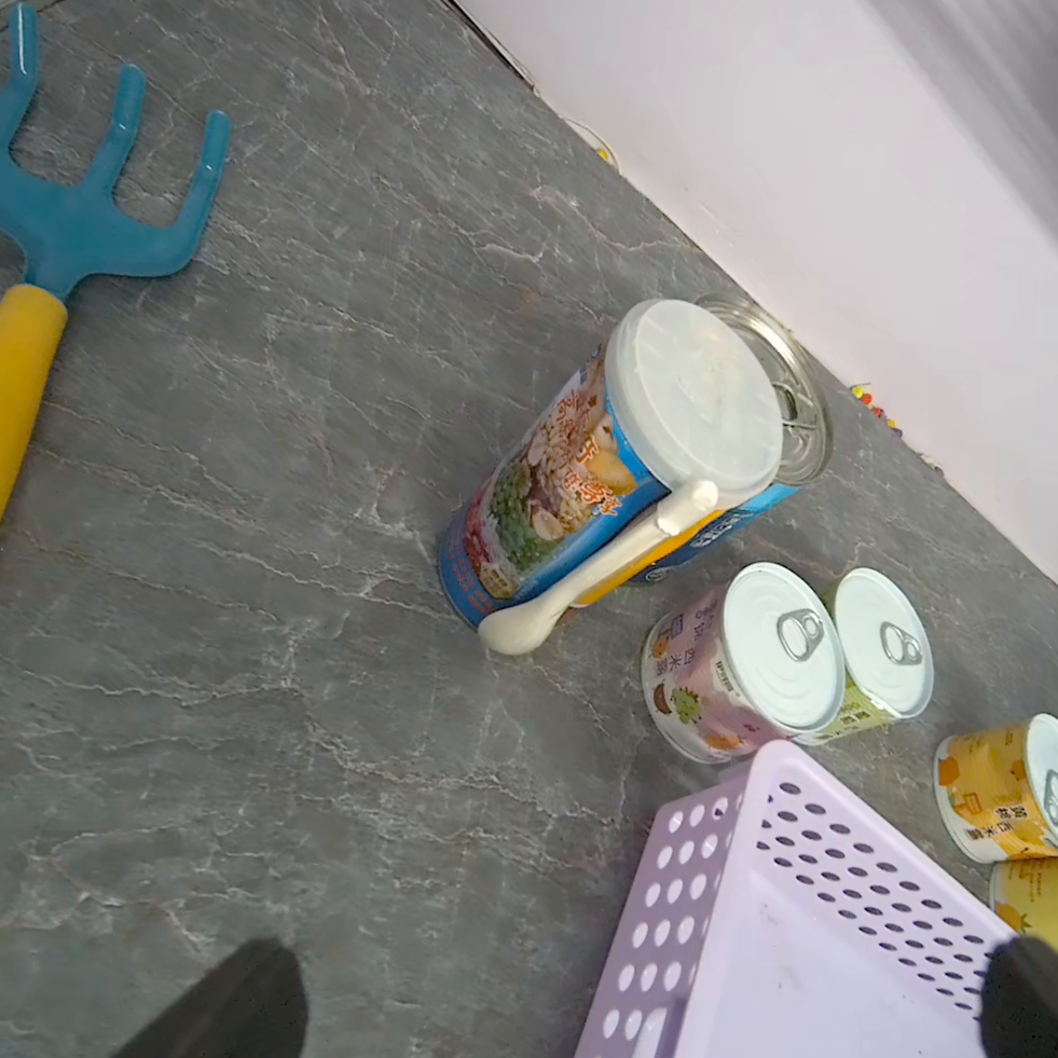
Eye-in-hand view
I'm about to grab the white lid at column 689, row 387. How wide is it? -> about 6.3 centimeters
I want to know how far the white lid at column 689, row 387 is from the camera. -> about 22.0 centimeters
